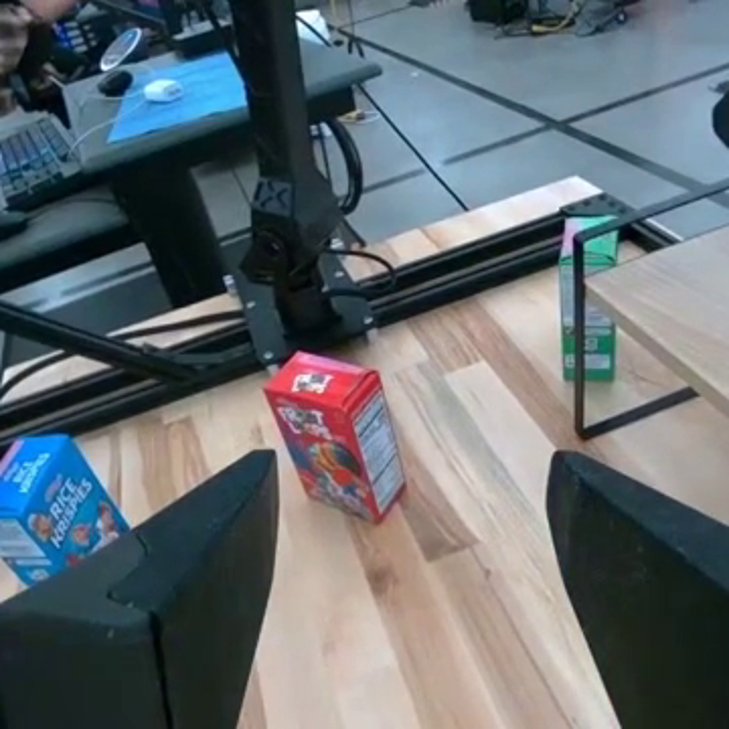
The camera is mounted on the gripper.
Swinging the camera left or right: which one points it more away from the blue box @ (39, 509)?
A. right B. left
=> A.
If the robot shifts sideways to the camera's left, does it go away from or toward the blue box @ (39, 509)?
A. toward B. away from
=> A.
